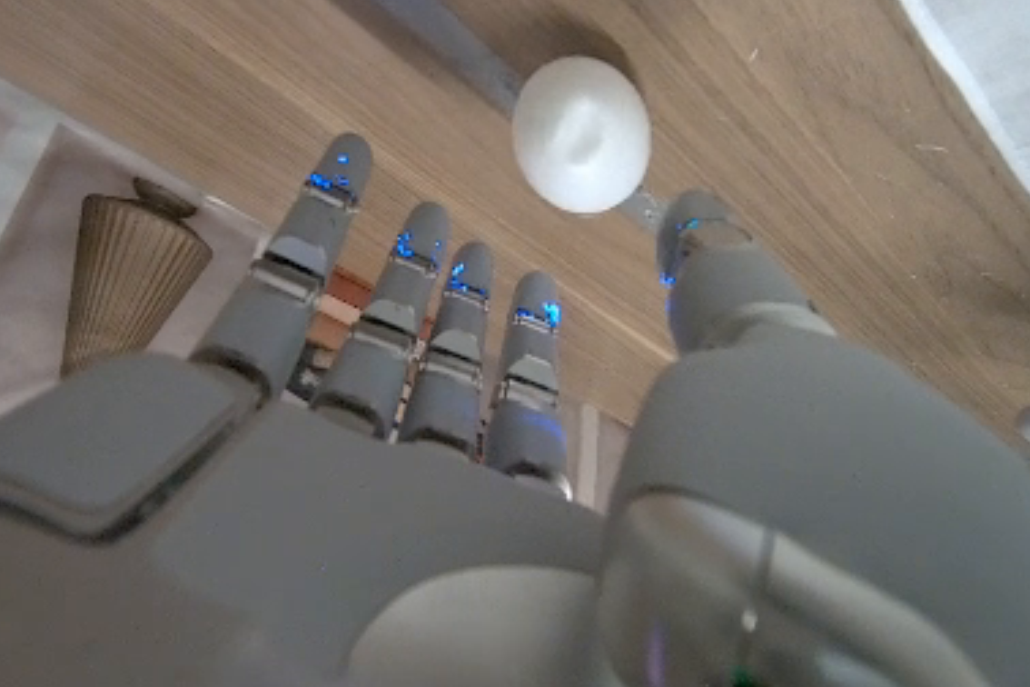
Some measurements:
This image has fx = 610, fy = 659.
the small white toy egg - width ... 0.043 m
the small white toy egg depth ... 0.183 m
